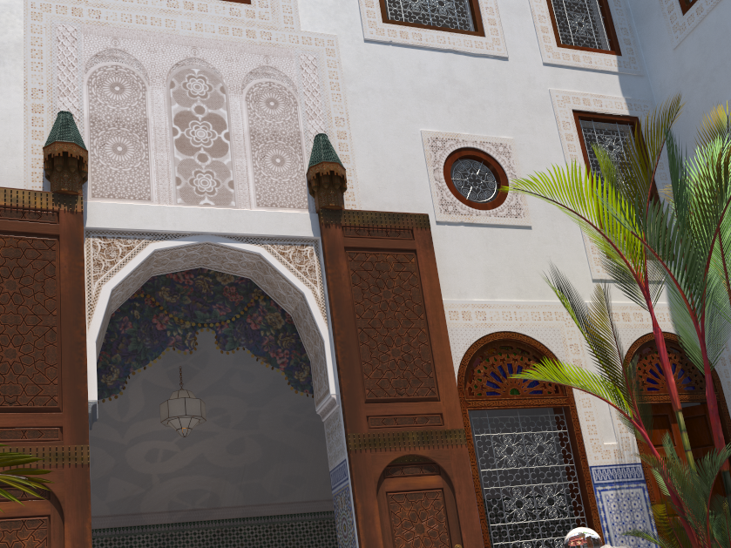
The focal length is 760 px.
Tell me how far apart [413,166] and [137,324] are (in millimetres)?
1652

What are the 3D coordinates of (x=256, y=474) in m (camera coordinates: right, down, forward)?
(-0.80, 1.47, 5.46)

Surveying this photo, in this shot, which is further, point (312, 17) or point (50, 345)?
point (312, 17)

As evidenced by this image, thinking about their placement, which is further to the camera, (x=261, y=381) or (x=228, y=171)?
(x=261, y=381)

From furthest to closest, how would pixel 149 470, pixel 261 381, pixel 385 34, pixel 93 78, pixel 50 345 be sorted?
pixel 261 381, pixel 149 470, pixel 385 34, pixel 93 78, pixel 50 345

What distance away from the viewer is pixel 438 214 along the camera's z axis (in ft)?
13.4

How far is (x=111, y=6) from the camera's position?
158 inches

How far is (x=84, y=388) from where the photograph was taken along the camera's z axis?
9.98 feet

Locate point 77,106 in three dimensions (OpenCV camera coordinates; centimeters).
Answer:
(-134, -76, 369)

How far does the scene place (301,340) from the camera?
12.6 ft

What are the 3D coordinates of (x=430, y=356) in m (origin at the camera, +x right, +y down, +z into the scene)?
(0.31, 0.39, 3.62)

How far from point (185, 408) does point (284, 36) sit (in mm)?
2152

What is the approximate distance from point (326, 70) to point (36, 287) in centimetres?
195

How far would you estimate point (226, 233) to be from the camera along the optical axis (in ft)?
11.9

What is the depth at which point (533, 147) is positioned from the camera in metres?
4.51

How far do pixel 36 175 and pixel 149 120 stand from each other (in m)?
0.60

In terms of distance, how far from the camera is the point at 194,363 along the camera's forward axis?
570 centimetres

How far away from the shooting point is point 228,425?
5.56m

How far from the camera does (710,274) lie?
3.35m

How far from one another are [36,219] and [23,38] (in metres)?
1.00

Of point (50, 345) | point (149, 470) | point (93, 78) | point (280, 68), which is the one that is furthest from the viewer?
point (149, 470)

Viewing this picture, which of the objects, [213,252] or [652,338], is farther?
[652,338]

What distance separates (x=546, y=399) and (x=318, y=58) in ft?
7.06
